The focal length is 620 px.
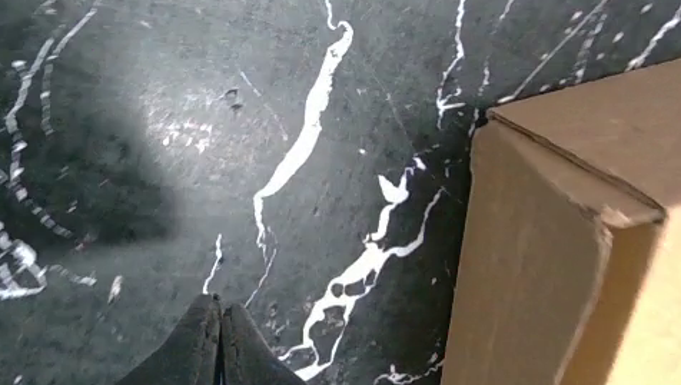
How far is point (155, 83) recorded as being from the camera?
0.457ft

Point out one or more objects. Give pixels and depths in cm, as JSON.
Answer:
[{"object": "box", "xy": [663, 245], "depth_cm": 14.8}]

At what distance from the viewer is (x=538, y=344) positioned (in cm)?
17.5

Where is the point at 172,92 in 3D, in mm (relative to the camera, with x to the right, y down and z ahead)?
(-39, -23, 142)

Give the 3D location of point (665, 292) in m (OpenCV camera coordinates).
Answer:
(0.075, 0.024, 0.159)

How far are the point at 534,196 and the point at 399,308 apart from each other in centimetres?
6.9

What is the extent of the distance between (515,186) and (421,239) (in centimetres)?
4.0

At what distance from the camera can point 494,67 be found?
0.605 ft

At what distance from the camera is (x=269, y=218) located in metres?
0.173

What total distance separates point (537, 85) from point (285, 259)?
0.089 metres

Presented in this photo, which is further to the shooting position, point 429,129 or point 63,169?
point 429,129

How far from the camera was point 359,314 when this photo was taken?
0.208 m

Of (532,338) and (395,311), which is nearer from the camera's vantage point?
(532,338)

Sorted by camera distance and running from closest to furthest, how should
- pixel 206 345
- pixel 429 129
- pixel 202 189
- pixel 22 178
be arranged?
pixel 206 345
pixel 22 178
pixel 202 189
pixel 429 129

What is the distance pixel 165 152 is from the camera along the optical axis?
148 millimetres

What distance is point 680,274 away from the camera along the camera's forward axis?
0.518 ft

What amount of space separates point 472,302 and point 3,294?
0.144m

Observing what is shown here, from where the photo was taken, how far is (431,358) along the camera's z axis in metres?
0.238
